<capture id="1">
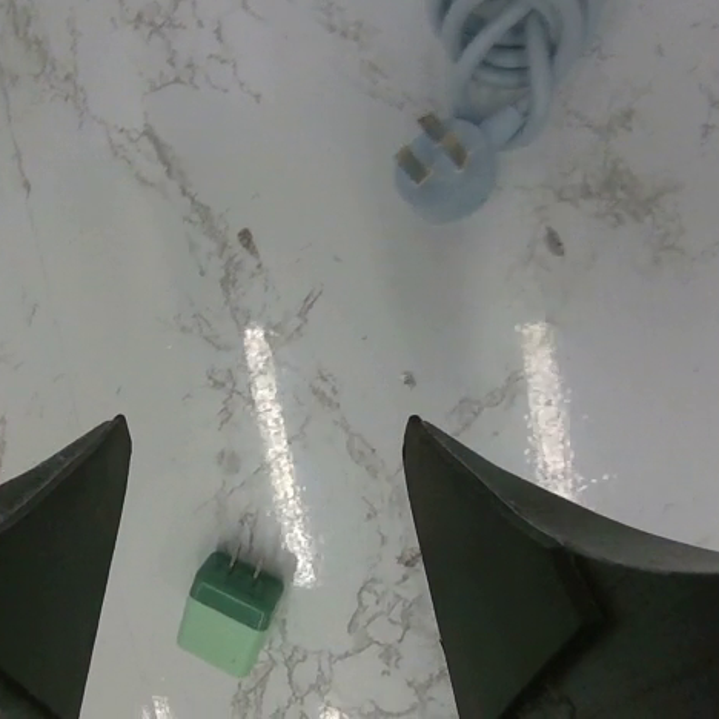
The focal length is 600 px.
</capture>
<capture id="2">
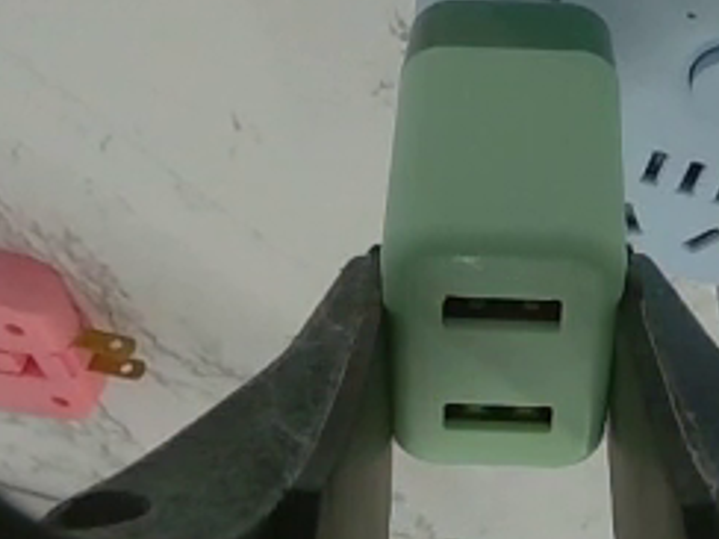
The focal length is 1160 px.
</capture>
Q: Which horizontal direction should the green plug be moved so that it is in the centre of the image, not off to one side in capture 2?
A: left
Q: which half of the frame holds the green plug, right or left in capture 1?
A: left
